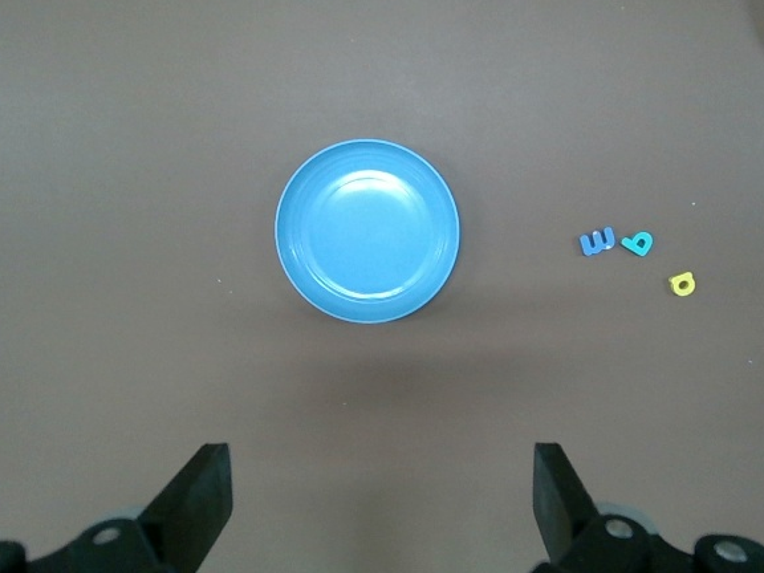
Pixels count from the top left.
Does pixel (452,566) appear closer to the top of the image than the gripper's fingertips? no
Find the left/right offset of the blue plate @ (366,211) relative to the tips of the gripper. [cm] left: 4.5
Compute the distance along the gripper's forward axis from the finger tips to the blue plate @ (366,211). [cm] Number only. 40.6
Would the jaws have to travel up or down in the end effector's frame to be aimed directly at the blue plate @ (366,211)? up
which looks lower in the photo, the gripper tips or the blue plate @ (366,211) the gripper tips
